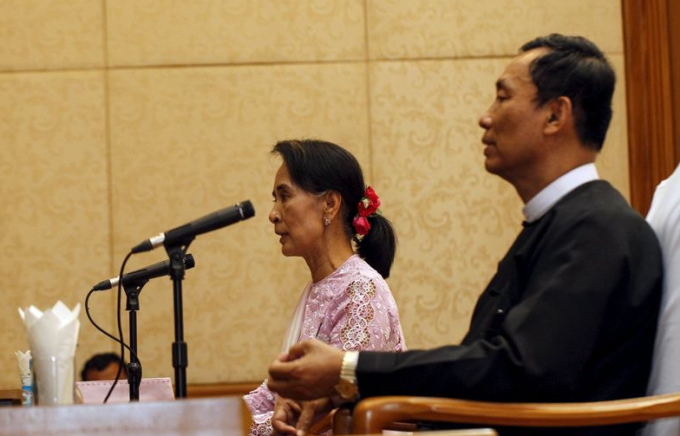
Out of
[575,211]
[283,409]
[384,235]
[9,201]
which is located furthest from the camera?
[9,201]

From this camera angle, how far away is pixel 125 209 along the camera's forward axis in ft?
28.5

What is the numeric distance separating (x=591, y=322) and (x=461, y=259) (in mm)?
4865

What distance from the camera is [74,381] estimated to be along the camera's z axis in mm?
3861

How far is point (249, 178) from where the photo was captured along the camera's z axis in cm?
873

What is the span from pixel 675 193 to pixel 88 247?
461 centimetres

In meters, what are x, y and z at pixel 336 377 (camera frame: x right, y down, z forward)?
(-0.01, 0.31, 4.00)

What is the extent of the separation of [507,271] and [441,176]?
14.5 ft

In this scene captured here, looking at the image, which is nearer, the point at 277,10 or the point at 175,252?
the point at 175,252

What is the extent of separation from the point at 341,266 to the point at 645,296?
85.0 inches

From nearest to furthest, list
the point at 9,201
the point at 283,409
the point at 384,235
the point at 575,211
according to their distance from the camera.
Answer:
1. the point at 575,211
2. the point at 283,409
3. the point at 384,235
4. the point at 9,201

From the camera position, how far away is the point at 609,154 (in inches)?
351

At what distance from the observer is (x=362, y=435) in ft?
11.7

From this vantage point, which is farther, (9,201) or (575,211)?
(9,201)

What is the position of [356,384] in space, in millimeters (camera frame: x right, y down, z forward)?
(31, 324, 3988)

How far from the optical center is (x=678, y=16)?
29.0 feet

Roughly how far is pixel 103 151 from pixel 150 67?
0.41m

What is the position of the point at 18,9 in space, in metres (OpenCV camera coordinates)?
(-1.37, -0.89, 8.72)

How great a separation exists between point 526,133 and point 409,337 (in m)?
4.16

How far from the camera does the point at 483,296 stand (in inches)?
181

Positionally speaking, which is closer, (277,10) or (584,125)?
(584,125)

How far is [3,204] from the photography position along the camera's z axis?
28.4ft

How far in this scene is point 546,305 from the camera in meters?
3.94
